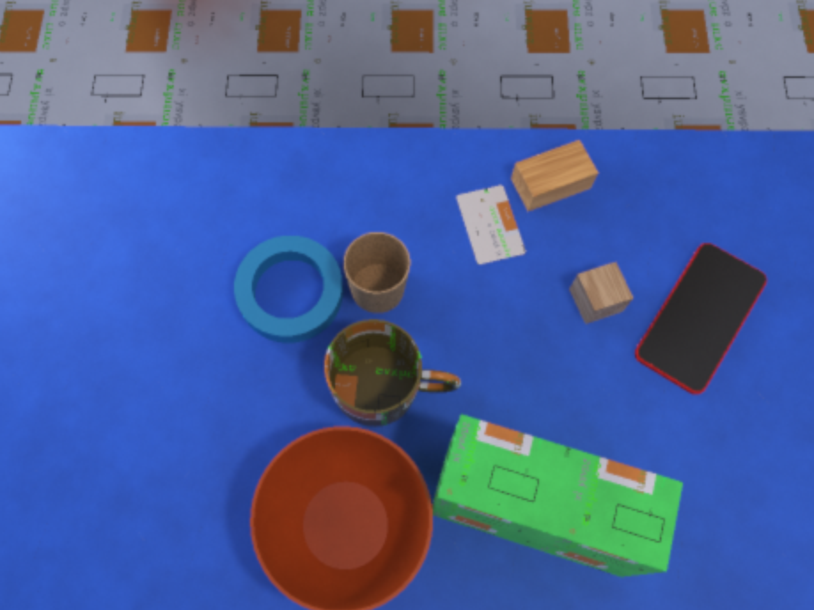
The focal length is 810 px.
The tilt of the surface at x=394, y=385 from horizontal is 0°.
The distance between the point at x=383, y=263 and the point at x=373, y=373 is 0.122 meters.
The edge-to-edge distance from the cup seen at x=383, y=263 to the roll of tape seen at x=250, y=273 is 0.007 meters.
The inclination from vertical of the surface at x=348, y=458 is 38°.
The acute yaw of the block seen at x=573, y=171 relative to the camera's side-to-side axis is 22°.
